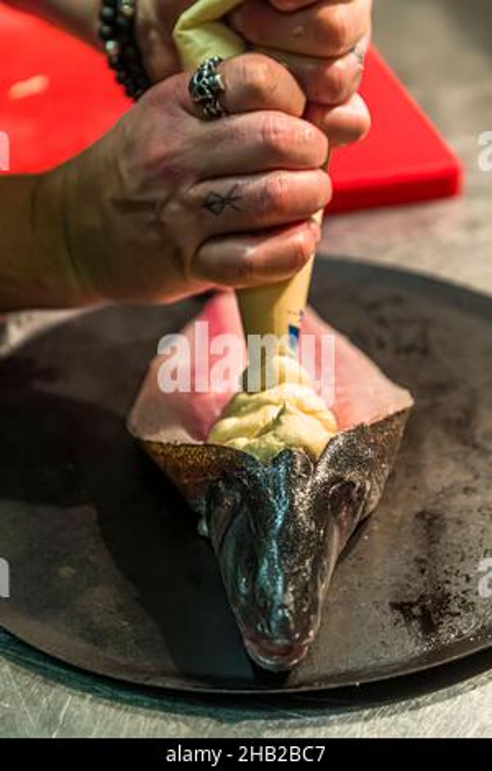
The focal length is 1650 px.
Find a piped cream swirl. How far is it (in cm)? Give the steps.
Location: (277, 414)
Endpoints: (209, 437), (322, 399)
Size in pixels = sqrt((322 - 209)^2 + (437 - 399)^2) = 119 px
True size: about 5.4 cm
Distance = focal length * true size / size in pixels = 1650 * 5.4 / 119 = 74.9 cm
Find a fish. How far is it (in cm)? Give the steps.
Location: (282, 492)
Endpoints: (230, 292), (296, 663)
Size in pixels = sqrt((296 - 230)^2 + (663 - 292)^2) = 377 px
True size: about 16.0 cm
Distance = focal length * true size / size in pixels = 1650 * 16.0 / 377 = 70.0 cm
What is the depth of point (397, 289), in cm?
90.6
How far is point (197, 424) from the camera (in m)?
0.78
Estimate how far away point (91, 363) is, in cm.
85.9
